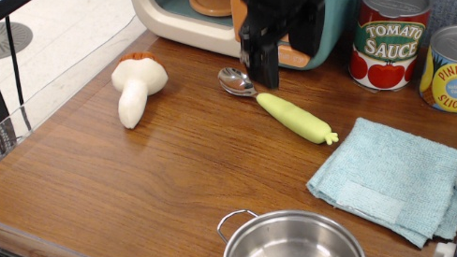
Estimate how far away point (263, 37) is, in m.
0.447
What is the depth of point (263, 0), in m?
0.448
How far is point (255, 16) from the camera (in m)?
0.447
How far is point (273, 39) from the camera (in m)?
0.461
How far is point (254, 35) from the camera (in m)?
0.434
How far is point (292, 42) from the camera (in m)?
0.519
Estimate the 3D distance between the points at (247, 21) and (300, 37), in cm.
8.0
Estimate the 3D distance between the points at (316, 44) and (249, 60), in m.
0.083
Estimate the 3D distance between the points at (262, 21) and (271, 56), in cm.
2.8
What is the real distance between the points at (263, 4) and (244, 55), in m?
0.044
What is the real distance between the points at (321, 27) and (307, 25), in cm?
1.2
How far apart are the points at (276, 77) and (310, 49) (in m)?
0.055
